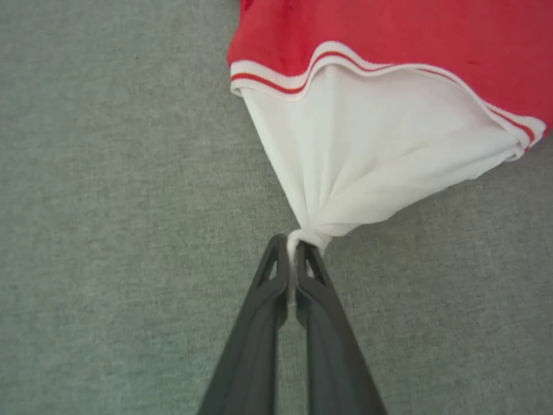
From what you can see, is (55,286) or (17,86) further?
(17,86)

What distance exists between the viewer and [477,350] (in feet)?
0.415

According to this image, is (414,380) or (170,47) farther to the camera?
(170,47)

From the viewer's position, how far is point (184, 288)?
0.131m

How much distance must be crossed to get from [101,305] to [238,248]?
0.063 meters

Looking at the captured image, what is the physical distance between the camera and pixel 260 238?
136mm

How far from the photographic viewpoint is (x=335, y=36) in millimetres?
150

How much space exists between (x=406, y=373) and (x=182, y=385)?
3.86 inches

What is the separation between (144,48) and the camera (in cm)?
17.1

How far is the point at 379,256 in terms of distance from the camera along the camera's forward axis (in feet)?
0.439

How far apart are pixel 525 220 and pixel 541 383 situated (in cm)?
8.1

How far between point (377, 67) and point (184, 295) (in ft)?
0.485

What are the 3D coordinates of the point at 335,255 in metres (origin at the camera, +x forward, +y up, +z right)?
(0.133, -0.022, 0.028)

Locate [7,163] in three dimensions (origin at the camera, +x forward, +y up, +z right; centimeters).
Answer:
(15.0, 2.2, -13.5)

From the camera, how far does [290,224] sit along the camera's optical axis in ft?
0.448

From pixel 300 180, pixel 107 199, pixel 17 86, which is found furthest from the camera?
pixel 17 86

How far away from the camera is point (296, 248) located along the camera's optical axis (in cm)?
9.3

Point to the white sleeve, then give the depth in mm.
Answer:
(372, 150), 125 mm
